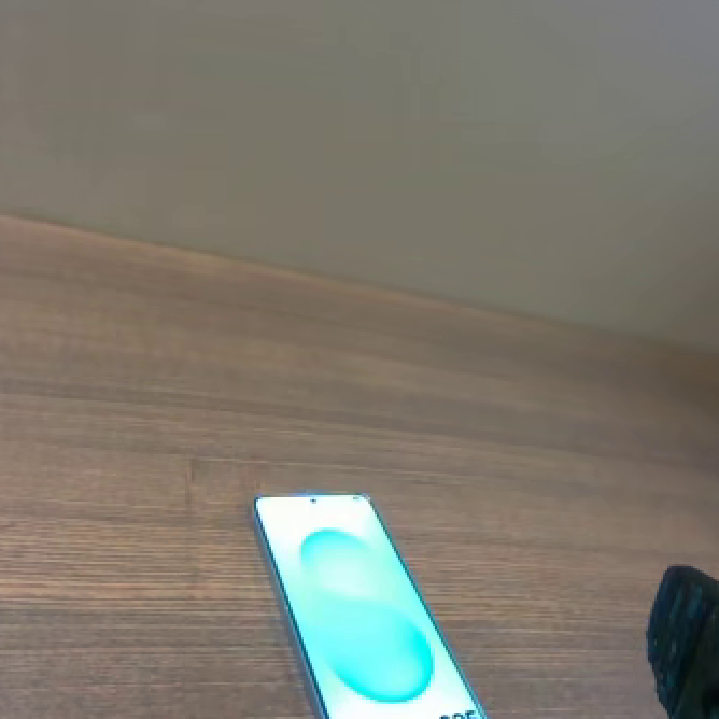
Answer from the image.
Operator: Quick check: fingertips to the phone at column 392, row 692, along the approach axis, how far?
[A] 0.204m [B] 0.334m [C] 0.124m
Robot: C
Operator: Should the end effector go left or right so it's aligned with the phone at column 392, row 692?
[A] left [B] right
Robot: B
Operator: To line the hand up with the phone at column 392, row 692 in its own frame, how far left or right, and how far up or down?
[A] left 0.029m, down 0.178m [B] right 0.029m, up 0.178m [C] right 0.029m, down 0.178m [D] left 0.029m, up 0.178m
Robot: C
